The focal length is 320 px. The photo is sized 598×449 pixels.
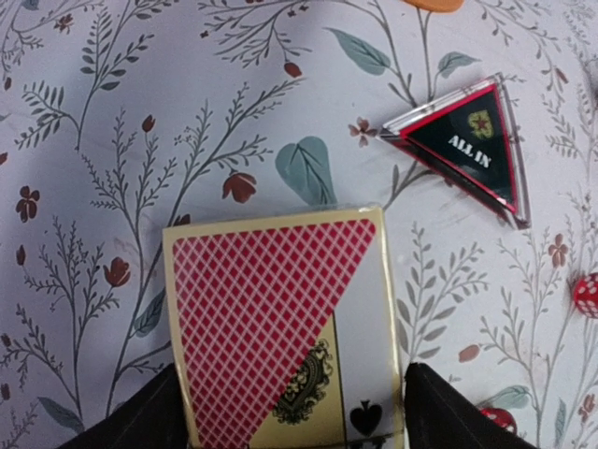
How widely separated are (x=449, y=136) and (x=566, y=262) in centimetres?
8.1

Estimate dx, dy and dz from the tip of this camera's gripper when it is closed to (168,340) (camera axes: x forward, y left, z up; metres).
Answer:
(0.007, 0.045, 0.010)

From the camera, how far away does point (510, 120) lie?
0.11 meters

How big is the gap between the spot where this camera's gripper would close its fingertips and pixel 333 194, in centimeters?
6.4

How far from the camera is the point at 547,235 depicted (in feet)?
0.36

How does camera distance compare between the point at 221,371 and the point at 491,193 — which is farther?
the point at 491,193

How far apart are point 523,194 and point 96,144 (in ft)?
0.59

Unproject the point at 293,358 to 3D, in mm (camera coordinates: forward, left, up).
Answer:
(81, 1, -37)

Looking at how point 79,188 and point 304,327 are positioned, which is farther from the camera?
point 79,188

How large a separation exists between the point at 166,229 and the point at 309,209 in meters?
0.05

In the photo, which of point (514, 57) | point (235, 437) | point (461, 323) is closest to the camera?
point (235, 437)

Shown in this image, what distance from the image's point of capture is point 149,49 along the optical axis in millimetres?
120

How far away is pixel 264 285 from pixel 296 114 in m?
0.07

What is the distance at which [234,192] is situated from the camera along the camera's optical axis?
4.31 inches

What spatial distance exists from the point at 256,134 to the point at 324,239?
5.1cm

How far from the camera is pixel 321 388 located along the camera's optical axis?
80 mm

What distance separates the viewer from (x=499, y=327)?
103 millimetres

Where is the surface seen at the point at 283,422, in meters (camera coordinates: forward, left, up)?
(0.078, 0.004, -0.057)

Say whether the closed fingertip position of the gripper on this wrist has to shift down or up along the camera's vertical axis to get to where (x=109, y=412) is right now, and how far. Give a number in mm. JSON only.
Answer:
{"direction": "down", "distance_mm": 24}

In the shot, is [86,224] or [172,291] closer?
[172,291]

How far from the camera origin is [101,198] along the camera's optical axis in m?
0.11

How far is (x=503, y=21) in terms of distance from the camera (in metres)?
0.13

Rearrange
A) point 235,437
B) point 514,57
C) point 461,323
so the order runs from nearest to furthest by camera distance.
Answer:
1. point 235,437
2. point 461,323
3. point 514,57

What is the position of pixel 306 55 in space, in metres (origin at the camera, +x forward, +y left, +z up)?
(0.119, -0.004, 0.068)

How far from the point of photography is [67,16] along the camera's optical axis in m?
0.13

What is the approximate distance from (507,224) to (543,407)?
8.7 centimetres

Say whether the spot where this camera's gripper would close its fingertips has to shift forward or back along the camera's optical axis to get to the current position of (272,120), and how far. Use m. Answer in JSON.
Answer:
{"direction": "forward", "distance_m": 0.021}
